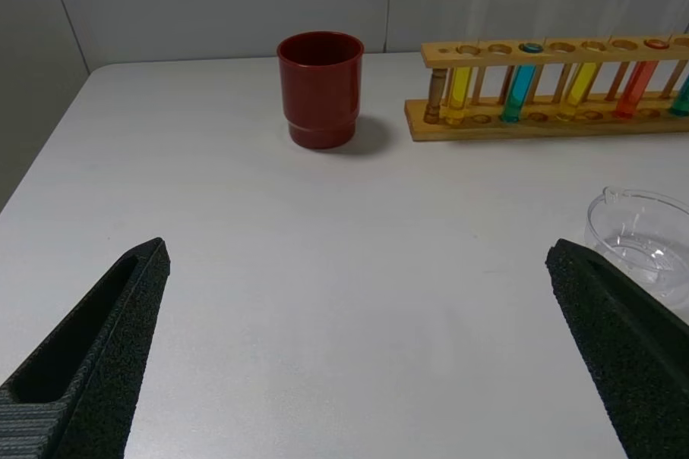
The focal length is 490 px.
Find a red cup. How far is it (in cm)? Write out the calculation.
Position in the image: (318, 54)
Opposite edges: (320, 32), (320, 148)
Size in the image = 148 - 32 = 116 px
Real size ≈ 11.5 cm
Distance from the camera = focal length * real size / size in the image = 490 * 11.5 / 116 = 48.6 cm
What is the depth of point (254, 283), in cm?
37.3
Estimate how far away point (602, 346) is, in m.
0.101
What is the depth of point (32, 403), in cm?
7.5
